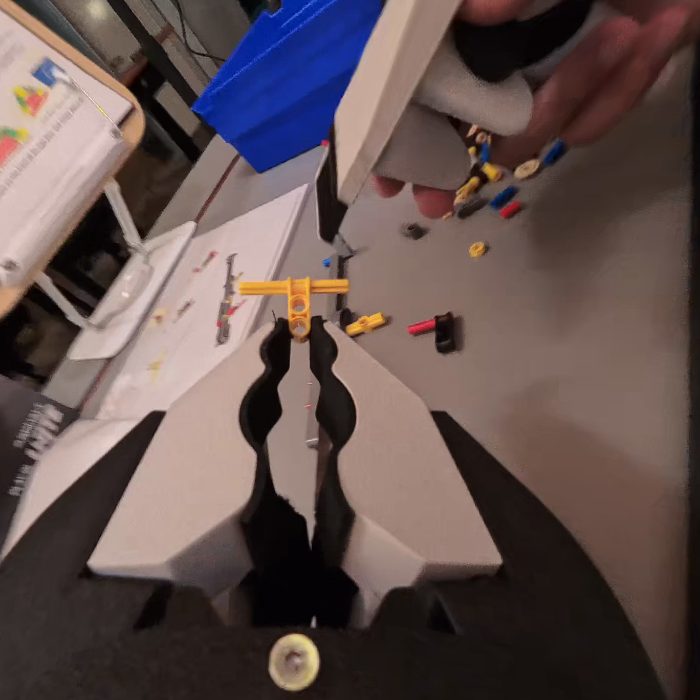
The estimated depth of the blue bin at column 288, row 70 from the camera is forty centimetres.
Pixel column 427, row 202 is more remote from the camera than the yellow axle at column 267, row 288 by five centimetres.
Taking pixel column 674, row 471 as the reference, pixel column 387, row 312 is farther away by eleven centimetres.
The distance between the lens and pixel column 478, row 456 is nine centimetres.
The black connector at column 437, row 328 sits twenty-two centimetres from the camera.
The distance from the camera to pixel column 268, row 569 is eighteen centimetres.
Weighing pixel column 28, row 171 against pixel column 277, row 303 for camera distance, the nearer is pixel column 277, row 303.
